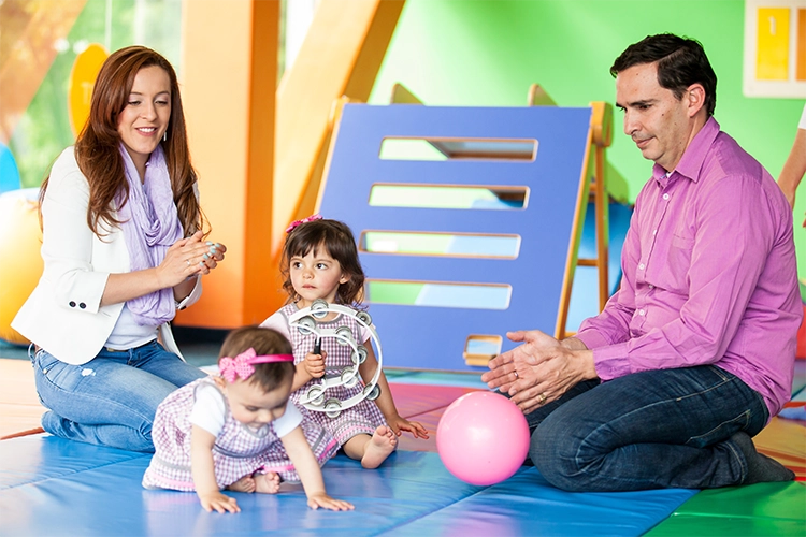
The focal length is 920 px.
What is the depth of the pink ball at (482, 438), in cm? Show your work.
Edge pixels: (435, 438), (530, 438)
True size ≈ 23.5 cm
Size in the image = 530 − 435 = 95 px
Distance from the camera = focal length × true size / size in the image = 920 × 23.5 / 95 = 227.6 cm
